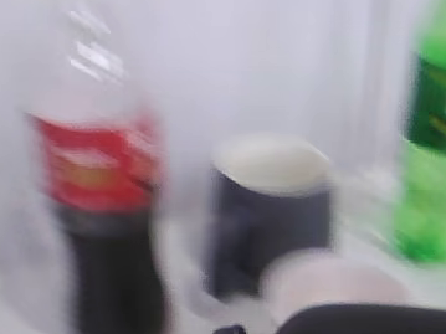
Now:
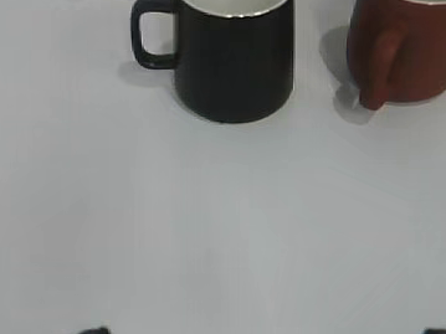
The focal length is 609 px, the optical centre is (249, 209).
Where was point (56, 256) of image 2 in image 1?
out of view
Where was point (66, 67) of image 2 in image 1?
out of view
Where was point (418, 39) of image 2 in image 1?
out of view
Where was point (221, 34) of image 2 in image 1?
out of view
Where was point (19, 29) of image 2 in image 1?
out of view
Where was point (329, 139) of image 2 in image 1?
out of view
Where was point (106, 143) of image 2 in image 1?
out of view
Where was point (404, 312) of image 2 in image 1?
out of view
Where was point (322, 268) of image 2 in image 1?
out of view
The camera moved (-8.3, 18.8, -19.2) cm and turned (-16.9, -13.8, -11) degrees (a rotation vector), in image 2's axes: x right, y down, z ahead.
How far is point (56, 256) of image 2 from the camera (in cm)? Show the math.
Same point in image 1: out of view, so can't triangulate
Estimated depth ~ 35.5 cm
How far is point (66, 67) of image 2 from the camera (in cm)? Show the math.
Same point in image 1: out of view, so can't triangulate
Estimated depth ~ 48.1 cm
